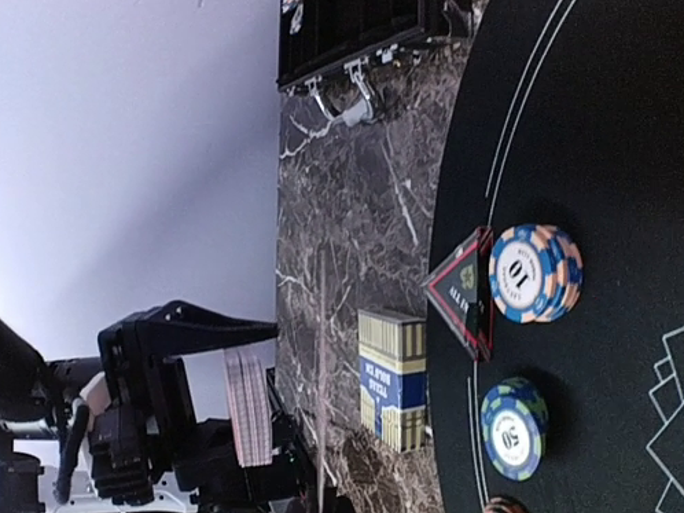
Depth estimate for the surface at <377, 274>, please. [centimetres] Depth: 36.2 cm.
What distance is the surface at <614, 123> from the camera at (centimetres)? Roughly 15.5 cm from the viewpoint.
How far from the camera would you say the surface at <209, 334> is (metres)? Somewhere near 0.252 m.
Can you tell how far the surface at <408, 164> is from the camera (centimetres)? About 30.9 cm from the camera.
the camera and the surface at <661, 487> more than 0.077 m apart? Yes
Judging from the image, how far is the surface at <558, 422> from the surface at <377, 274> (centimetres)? It's about 19.9 cm.
